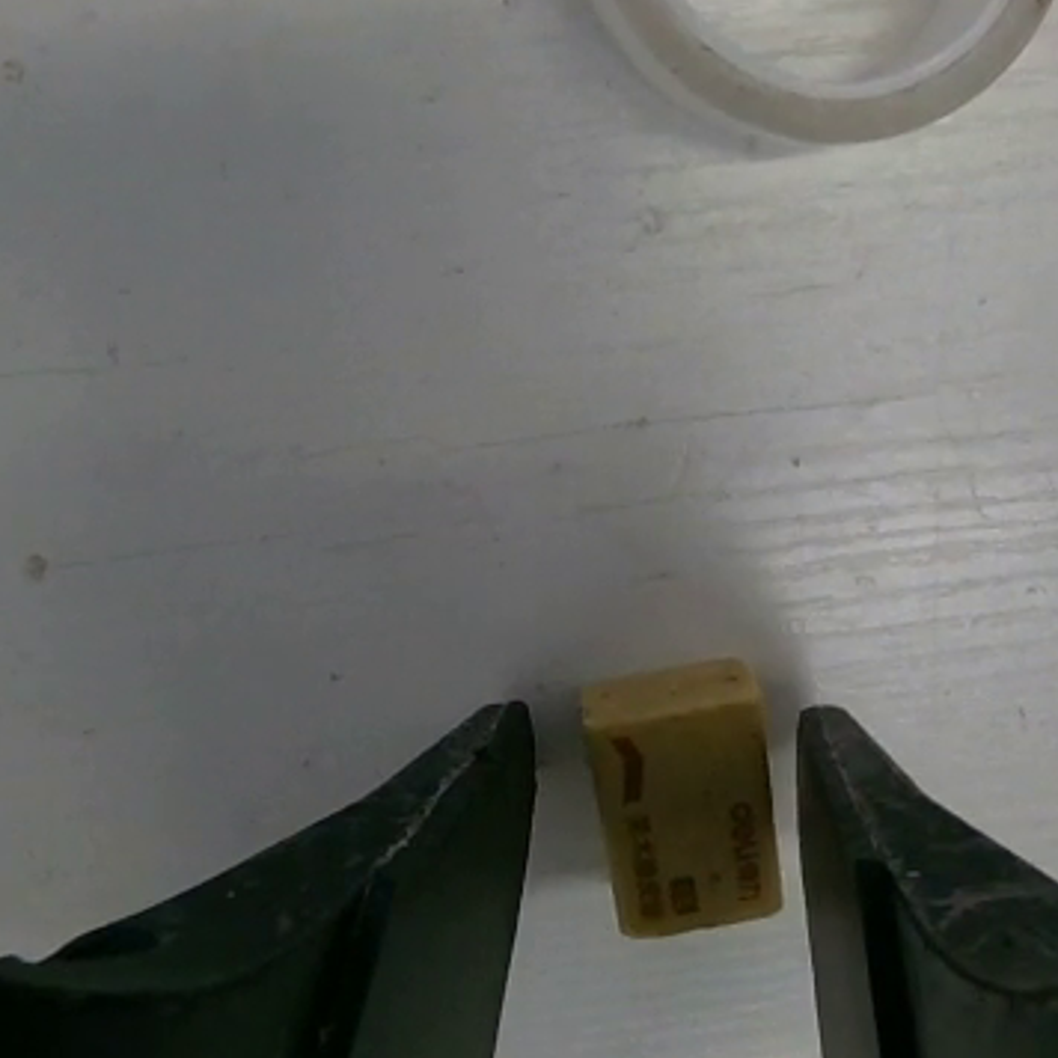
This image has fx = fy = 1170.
Prompt: How wide do my fingers need to spread to hold the small tan rectangular block?
Options: 0.005 m | 0.021 m | 0.042 m | 0.010 m
Response: 0.021 m

Prompt: Okay, and how long is the small tan rectangular block?
Options: 0.034 m | 0.134 m | 0.084 m | 0.053 m
Response: 0.034 m

Prompt: please estimate depth for the small tan rectangular block
Options: 0.144 m | 0.240 m | 0.398 m
Response: 0.144 m

